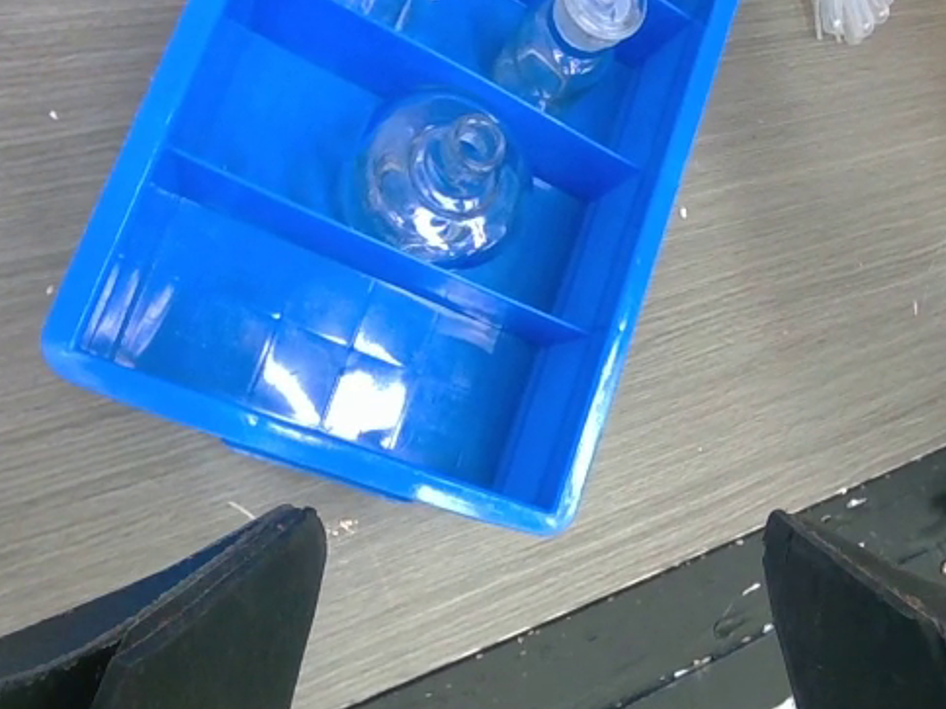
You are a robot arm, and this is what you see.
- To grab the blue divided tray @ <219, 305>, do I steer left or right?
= left
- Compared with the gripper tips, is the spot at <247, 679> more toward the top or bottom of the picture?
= bottom
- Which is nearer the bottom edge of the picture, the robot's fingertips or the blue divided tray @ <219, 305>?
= the robot's fingertips
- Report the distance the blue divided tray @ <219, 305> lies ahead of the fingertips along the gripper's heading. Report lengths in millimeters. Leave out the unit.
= 176
